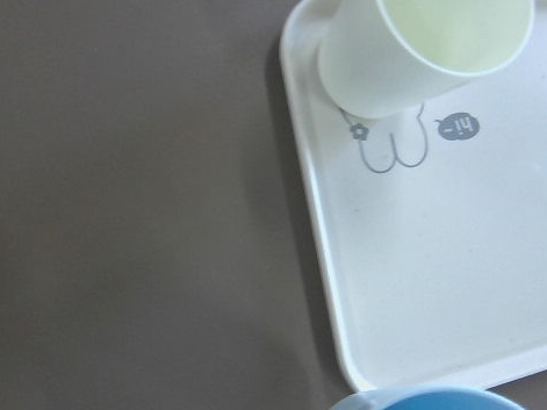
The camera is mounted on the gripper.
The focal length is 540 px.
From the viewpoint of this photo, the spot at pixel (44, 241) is 23.9 cm away.
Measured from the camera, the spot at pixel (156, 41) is 27.0 cm away.
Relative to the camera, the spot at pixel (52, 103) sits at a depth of 25.0 cm.
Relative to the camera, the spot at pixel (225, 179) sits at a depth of 26.8 cm.
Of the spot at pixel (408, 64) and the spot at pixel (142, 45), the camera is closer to the spot at pixel (408, 64).
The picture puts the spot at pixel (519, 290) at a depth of 30.7 cm.
